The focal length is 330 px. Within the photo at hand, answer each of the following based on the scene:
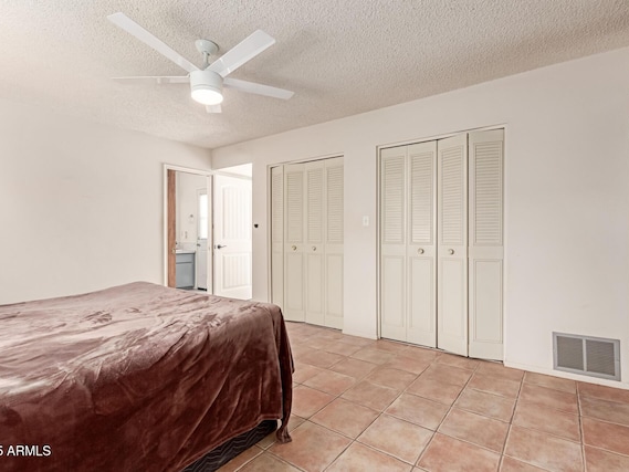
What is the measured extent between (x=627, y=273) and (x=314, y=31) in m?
2.74

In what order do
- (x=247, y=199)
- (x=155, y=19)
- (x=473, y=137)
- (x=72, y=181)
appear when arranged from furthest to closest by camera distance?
1. (x=247, y=199)
2. (x=72, y=181)
3. (x=473, y=137)
4. (x=155, y=19)

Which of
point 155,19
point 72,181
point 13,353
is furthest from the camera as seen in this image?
point 72,181

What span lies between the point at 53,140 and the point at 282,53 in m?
2.80

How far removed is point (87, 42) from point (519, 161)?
3.32 meters

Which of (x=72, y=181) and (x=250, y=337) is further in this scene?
(x=72, y=181)

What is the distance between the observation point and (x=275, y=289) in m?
4.41

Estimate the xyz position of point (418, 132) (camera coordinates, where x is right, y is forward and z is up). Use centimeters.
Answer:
(103, 318, 102)

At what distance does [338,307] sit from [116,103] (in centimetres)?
317

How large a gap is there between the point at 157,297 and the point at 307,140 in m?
2.58

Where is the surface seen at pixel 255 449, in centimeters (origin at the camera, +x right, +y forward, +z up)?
(-31, 175, -114)

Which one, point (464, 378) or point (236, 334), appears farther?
point (464, 378)

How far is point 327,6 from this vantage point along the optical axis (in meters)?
1.88

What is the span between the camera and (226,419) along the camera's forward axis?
1.54 metres

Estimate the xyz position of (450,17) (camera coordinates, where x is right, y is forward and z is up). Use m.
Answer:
(0.83, 1.96, 1.34)

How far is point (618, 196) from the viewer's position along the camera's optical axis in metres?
2.27

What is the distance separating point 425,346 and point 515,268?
1.15 metres

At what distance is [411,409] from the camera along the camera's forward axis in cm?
208

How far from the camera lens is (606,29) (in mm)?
2052

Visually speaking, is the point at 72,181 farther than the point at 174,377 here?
Yes

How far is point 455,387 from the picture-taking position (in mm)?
2363

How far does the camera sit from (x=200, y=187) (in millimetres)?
6351

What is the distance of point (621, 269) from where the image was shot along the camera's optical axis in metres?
2.26
